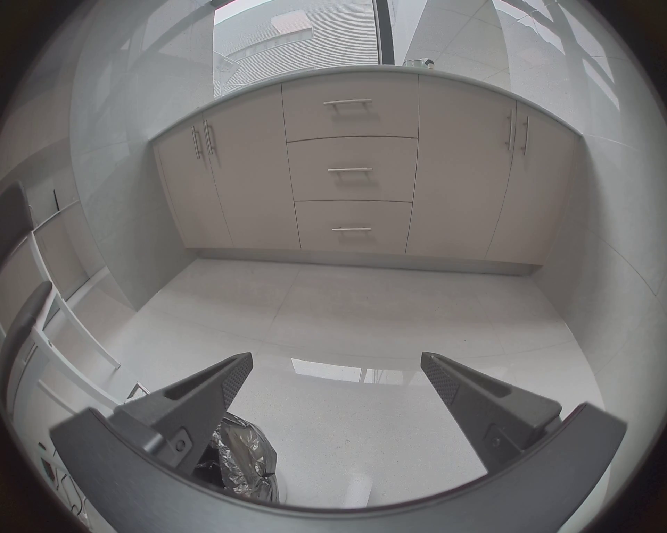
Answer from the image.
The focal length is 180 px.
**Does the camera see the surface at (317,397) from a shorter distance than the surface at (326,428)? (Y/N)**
N.

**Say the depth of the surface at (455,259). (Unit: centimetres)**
71.4 cm.

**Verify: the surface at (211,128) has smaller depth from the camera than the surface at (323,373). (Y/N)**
N.

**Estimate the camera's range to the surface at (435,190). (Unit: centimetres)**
54.8 cm.

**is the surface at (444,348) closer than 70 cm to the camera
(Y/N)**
Y.

